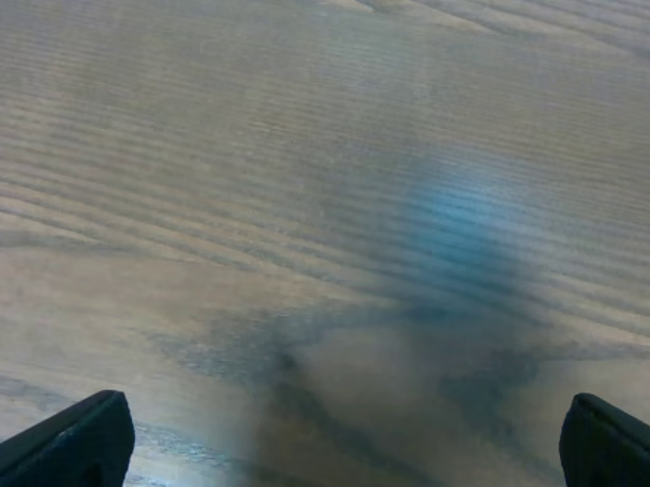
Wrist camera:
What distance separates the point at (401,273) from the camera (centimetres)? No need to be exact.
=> 21 cm
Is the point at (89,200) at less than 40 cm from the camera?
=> yes
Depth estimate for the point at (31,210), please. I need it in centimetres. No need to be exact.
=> 22 cm
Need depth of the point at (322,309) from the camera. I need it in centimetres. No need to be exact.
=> 20 cm
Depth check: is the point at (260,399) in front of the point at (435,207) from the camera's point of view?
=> yes
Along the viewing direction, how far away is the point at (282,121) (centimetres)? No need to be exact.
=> 25 cm
